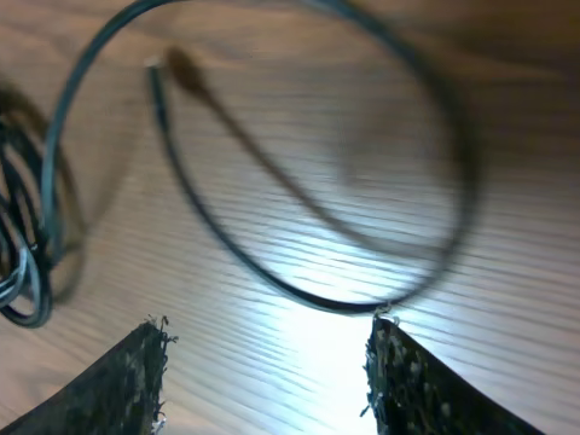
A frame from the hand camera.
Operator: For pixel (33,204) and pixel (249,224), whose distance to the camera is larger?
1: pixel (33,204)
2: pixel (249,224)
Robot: 1
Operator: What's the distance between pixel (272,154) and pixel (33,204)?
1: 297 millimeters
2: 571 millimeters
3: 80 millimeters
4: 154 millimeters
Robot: 4
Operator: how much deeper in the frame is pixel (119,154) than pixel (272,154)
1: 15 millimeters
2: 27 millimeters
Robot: 2
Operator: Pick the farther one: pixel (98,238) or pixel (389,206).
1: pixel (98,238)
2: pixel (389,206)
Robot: 1
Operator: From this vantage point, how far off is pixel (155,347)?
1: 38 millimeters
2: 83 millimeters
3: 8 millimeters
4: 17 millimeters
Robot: 2
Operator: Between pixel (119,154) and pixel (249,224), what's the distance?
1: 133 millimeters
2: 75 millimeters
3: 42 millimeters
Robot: 2
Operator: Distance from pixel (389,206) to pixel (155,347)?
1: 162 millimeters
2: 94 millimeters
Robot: 2
